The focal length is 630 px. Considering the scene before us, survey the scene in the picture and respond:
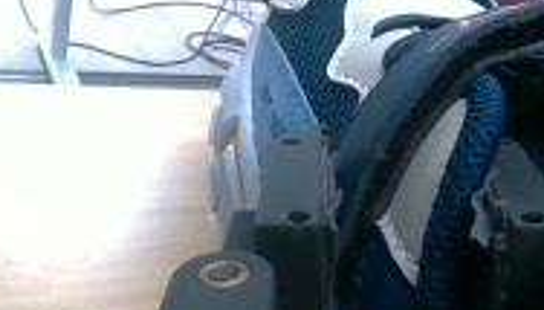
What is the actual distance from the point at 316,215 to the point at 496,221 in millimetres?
25

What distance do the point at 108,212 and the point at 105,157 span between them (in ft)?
0.200

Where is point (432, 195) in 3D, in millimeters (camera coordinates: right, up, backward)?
(24, -6, -90)

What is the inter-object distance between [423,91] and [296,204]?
24 mm

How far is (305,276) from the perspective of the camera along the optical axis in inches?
3.26

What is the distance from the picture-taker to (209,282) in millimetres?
75

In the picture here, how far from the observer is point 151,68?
201.8cm

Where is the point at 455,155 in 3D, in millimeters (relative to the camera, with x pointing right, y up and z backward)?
(27, 0, -88)

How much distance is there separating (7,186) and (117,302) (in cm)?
11.4

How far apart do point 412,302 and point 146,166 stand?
39.1 cm

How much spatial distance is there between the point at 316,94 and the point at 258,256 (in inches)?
2.83

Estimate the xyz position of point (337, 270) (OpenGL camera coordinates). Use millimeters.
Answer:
(9, -17, -89)

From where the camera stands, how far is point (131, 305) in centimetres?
35.0

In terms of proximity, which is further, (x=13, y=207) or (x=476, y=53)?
(x=13, y=207)

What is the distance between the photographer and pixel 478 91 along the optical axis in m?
0.090

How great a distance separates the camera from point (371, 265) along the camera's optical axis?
91 millimetres

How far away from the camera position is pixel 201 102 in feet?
1.851

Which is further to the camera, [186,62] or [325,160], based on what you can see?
[186,62]

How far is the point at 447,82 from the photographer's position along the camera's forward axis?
8.9 cm

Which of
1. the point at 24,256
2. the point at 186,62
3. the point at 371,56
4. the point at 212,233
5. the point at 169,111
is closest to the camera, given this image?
the point at 371,56

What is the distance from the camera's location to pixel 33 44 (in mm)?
1930

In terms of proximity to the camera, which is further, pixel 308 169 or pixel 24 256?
pixel 24 256

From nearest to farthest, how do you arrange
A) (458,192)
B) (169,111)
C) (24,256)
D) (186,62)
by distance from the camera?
(458,192) < (24,256) < (169,111) < (186,62)
